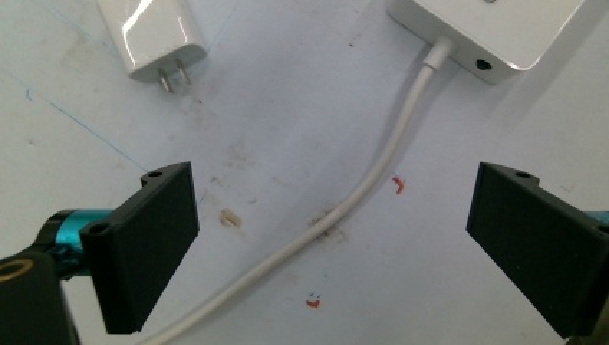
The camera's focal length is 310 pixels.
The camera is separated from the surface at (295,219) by 205 millimeters.
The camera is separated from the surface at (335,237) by 204 millimeters.
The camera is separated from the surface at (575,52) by 186 millimeters.
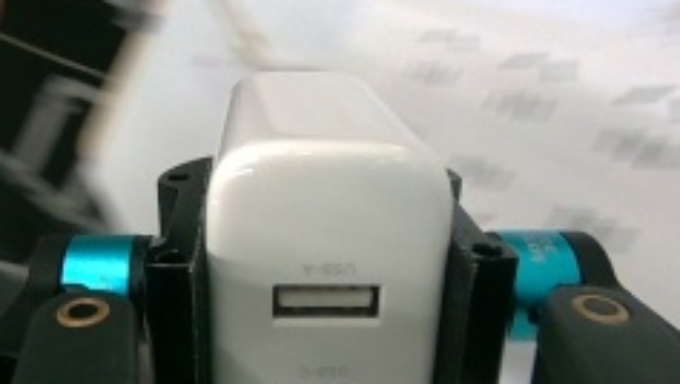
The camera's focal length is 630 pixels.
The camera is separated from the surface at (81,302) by 69 millimeters.
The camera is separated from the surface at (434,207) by 80 millimeters.
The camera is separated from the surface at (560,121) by 202 millimeters.
